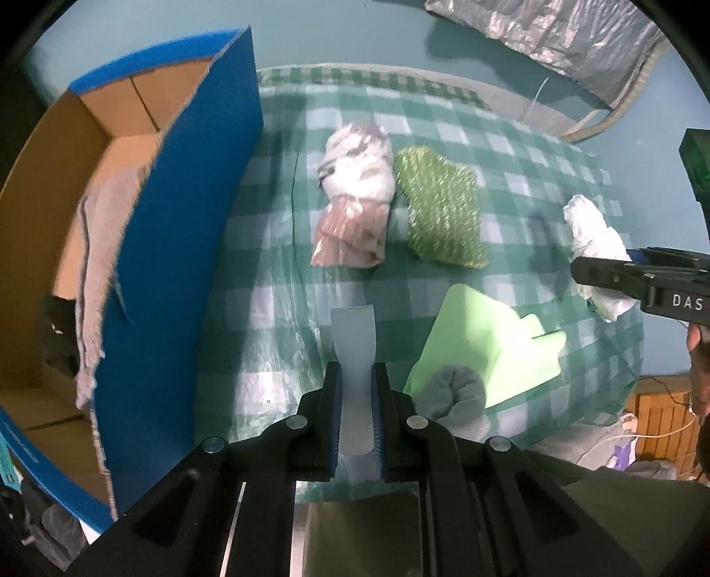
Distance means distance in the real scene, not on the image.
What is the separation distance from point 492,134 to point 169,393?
396mm

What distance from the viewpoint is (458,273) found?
21.2 centimetres

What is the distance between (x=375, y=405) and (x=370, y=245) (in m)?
0.111

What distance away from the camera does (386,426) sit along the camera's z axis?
80mm

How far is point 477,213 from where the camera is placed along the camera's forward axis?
214 millimetres

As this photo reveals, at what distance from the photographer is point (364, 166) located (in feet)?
0.549

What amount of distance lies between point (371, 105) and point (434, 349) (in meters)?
0.246

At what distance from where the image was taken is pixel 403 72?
0.637 m

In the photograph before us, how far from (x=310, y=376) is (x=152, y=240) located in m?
0.132

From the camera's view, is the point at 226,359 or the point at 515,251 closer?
the point at 226,359

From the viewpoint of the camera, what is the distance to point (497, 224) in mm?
229

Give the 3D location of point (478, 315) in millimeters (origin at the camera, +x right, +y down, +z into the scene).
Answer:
(102, 14, 206)

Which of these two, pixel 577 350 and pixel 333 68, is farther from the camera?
pixel 333 68

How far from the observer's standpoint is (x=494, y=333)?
204 millimetres

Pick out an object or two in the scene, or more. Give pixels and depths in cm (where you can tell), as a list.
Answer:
- blue cardboard box (186,221): 12.3 cm
- rolled grey sock (457,394): 15.6 cm
- rolled pink-and-white cloth (359,195): 16.8 cm
- light green foam sheet (483,346): 20.2 cm
- checked tablecloth (275,310): 18.5 cm
- grey cloth (97,266)

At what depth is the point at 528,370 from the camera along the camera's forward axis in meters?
0.202

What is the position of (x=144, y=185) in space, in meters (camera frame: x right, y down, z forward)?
(-0.082, -0.044, 0.076)

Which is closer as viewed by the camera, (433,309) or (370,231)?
(370,231)
